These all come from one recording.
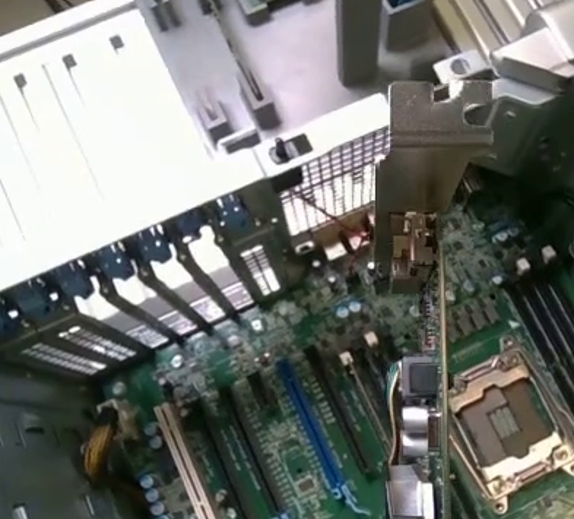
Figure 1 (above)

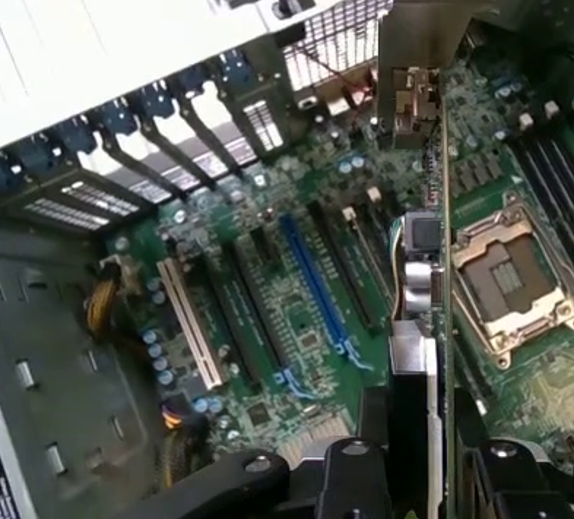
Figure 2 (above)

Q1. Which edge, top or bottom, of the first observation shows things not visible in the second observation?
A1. top

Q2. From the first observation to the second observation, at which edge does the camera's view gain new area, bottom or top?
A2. bottom

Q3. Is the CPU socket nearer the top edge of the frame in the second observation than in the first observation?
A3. yes

